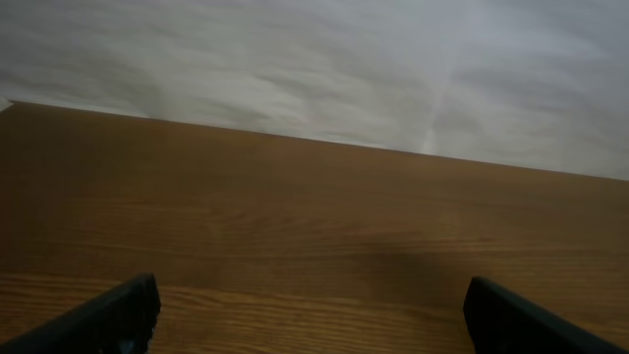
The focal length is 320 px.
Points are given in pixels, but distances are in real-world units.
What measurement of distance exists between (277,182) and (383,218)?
0.166m

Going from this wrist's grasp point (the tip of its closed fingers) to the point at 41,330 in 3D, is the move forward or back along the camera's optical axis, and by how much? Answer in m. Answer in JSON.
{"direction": "back", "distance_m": 0.031}

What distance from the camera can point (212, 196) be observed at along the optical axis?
1.421 feet

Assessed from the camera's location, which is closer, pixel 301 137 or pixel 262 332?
pixel 262 332

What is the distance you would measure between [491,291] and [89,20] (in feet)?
2.237

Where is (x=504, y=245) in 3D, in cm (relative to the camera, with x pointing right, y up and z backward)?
(26.7, -9.1, -42.8)

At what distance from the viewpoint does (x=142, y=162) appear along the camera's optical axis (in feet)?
1.581

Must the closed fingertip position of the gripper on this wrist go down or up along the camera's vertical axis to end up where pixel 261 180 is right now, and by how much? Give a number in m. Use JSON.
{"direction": "up", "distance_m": 0.032}

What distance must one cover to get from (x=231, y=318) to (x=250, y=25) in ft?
1.531

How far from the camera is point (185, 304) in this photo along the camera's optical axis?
0.284m

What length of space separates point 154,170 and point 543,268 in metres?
0.539

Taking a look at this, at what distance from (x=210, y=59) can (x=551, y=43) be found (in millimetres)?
608

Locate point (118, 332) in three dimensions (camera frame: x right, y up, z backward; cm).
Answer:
(-5.0, -4.1, -8.3)

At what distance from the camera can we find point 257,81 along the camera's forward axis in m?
0.592

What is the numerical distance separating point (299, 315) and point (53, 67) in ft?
2.053

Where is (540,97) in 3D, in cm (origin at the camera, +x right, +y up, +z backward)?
(45.0, 15.5, -61.0)

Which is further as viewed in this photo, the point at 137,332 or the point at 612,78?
the point at 612,78

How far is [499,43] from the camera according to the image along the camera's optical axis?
55.9 cm

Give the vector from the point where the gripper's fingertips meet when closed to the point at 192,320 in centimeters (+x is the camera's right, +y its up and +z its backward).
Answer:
(-9.9, -8.7, -17.6)

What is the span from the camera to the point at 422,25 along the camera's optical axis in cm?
54.3

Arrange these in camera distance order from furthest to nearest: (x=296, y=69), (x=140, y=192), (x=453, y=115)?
(x=453, y=115), (x=296, y=69), (x=140, y=192)

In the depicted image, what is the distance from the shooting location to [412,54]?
0.568 metres

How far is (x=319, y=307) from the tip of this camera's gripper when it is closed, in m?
0.223

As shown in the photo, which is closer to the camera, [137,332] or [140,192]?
[137,332]

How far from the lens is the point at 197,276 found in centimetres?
31.3

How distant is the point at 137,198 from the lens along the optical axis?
0.405 metres

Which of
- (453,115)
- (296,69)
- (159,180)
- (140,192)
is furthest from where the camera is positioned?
(453,115)
